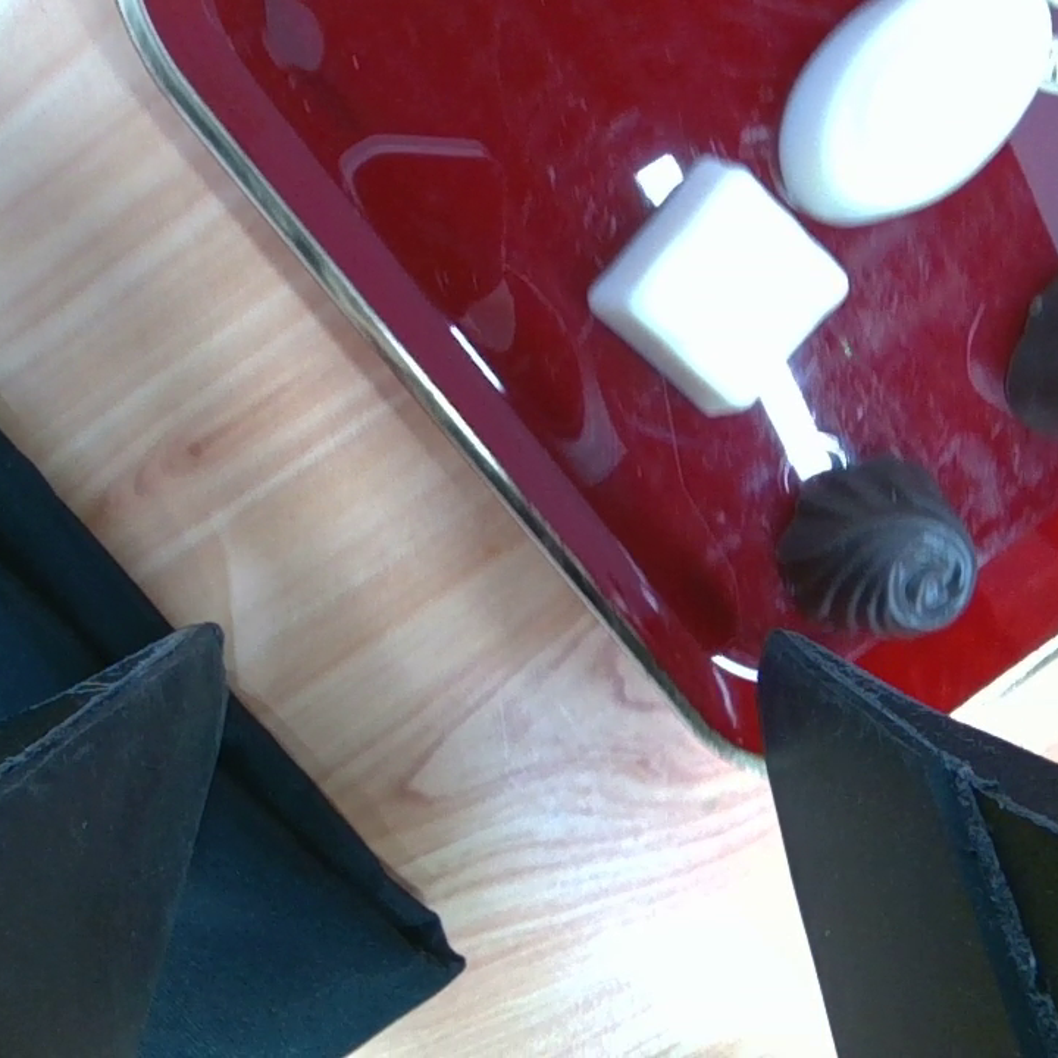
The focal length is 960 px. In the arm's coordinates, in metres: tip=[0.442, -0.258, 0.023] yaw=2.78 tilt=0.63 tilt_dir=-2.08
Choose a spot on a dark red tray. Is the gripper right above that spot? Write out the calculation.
Dark red tray: pixel (438, 134)
Where the gripper would land: (484, 640)
Gap right in the picture: about -0.007 m
Gap up in the picture: about 0.077 m
Picture right, in the arm's axes = (cos(yaw), sin(yaw)) = (cos(2.78), sin(2.78)) = (-0.935, 0.354)
Picture up, in the arm's axes = (-sin(yaw), cos(yaw)) = (-0.354, -0.935)
Move = gap right * picture right + gap up * picture up = -0.007 * (-0.935, 0.354) + 0.077 * (-0.354, -0.935) = (-0.021, -0.074) m
New position = tip + move = (0.442, -0.258) + (-0.021, -0.074) = (0.421, -0.332) m
Distance to move = sqrt((-0.021)^2 + (-0.074)^2) = 0.077 m
Lined up (within 0.02 m)? 0.077 >= 0.02, so no
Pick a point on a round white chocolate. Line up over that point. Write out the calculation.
Round white chocolate: pixel (922, 78)
Where the gripper would land: (484, 640)
Gap right in the picture: about 0.057 m
Gap up in the picture: about 0.084 m
Picture right, in the arm's axes = (cos(yaw), sin(yaw)) = (cos(2.78), sin(2.78)) = (-0.935, 0.354)
Picture up, in the arm's axes = (-sin(yaw), cos(yaw)) = (-0.354, -0.935)
Move = gap right * picture right + gap up * picture up = 0.057 * (-0.935, 0.354) + 0.084 * (-0.354, -0.935) = (-0.083, -0.058) m
New position = tip + move = (0.442, -0.258) + (-0.083, -0.058) = (0.359, -0.316) m
Distance to move = sqrt((-0.083)^2 + (-0.058)^2) = 0.101 m
Lined up before the move (within 0.02 m)? 0.101 >= 0.02, so no
